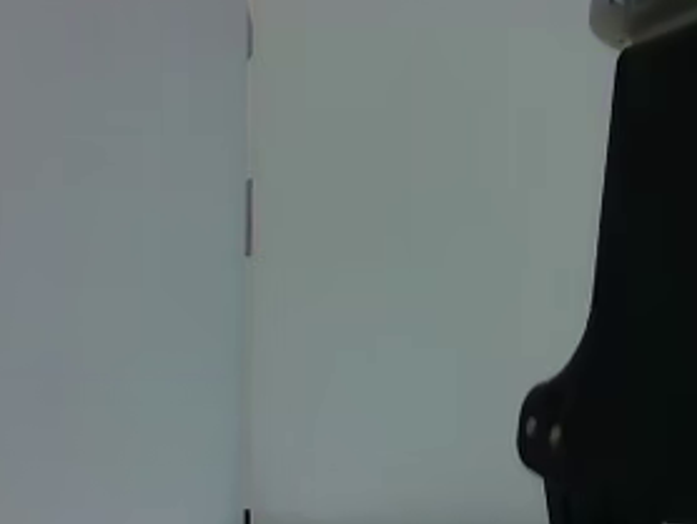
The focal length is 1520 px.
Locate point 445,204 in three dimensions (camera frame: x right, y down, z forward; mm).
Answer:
(54, -32, 850)

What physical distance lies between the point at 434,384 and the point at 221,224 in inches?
5.94

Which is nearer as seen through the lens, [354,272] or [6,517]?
[6,517]

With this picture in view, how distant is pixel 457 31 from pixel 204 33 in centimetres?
13.9

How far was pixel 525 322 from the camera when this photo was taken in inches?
33.28

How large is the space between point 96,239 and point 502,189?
24.7cm

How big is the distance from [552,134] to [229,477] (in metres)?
0.26

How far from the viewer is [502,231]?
84.3 cm

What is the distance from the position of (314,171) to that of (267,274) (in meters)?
0.07

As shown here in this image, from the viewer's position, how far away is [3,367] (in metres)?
0.63

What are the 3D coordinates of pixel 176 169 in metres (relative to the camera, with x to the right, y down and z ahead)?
(-0.087, -0.047, 0.780)

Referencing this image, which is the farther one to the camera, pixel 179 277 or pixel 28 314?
pixel 179 277

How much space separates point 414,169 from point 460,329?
0.307 ft

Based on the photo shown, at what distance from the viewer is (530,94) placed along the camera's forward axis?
32.76 inches

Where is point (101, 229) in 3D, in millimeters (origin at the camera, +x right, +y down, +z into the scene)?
(-113, -15, 704)

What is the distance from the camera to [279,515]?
2.923ft

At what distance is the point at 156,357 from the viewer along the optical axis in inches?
30.14

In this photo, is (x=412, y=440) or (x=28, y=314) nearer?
(x=28, y=314)

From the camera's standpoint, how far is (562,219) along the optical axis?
32.84 inches

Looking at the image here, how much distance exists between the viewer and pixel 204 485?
2.717ft

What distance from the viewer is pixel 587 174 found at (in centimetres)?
82.8
